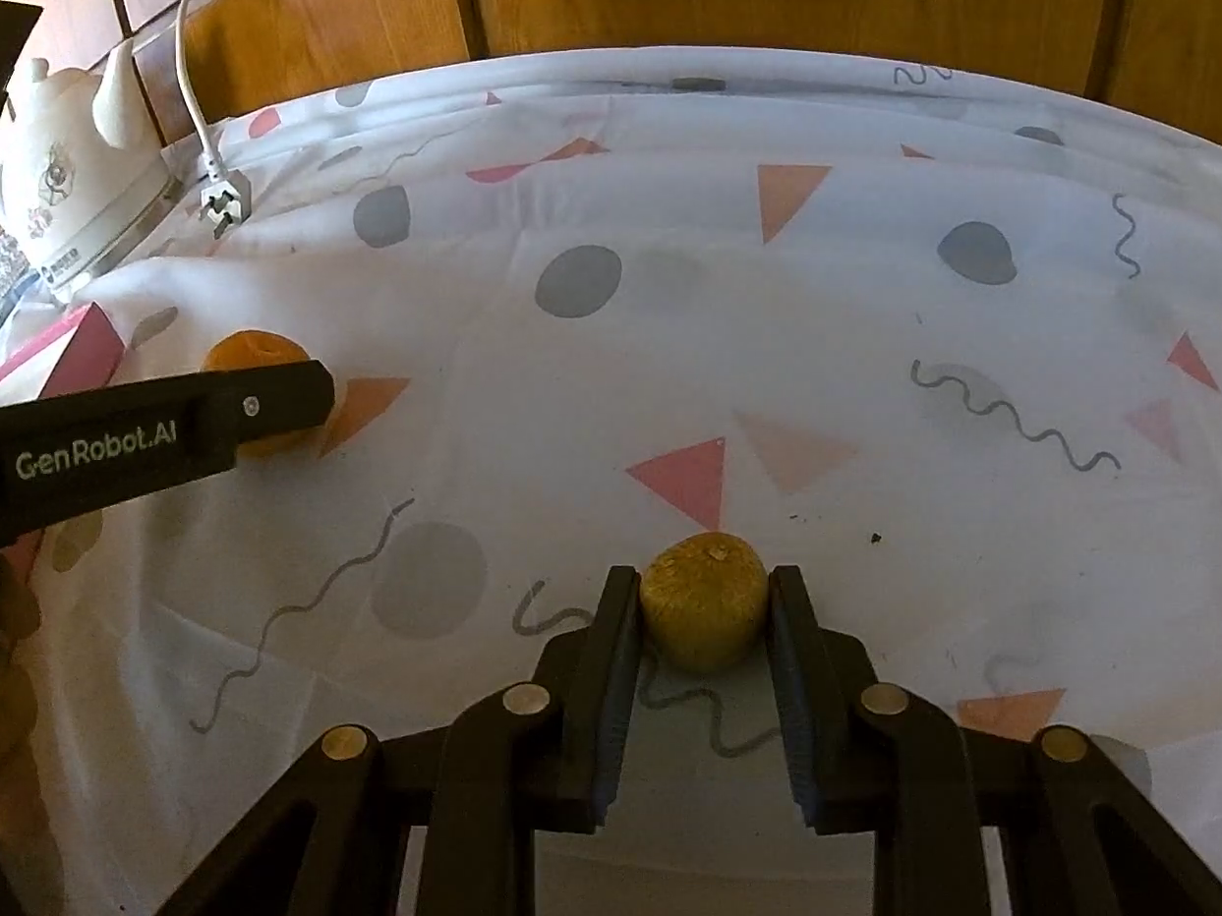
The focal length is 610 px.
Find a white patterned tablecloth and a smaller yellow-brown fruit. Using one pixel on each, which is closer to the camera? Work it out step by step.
White patterned tablecloth: pixel (814, 346), depth: about 17.0 cm
Smaller yellow-brown fruit: pixel (705, 601), depth: about 10.5 cm
Depths: 10.5 < 17.0
Answer: smaller yellow-brown fruit
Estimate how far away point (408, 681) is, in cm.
11.1
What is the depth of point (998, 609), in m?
0.118
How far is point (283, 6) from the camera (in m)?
0.272
